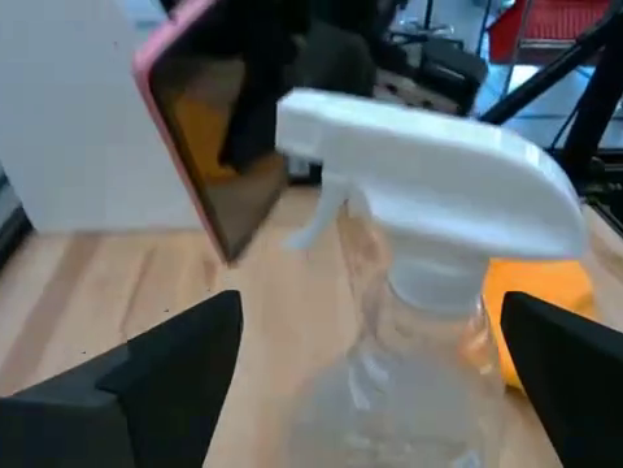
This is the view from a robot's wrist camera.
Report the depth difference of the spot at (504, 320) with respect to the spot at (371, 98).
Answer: -11.4cm
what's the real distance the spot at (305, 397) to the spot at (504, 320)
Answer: 27.1cm
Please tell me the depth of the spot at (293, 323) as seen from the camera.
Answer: 40.8cm
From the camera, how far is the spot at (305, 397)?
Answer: 34.6cm
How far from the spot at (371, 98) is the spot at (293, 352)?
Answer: 24.5cm
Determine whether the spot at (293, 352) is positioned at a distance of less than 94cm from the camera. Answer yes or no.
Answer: yes
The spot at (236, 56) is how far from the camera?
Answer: 19.3cm
